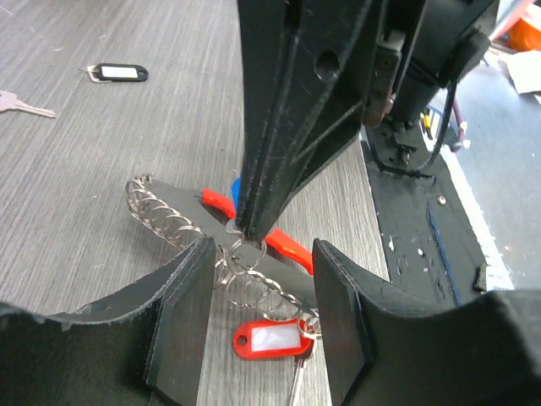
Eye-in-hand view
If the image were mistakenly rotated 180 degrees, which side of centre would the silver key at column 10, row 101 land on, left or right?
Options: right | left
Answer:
right
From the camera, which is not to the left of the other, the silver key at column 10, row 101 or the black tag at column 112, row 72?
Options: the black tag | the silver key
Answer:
the black tag
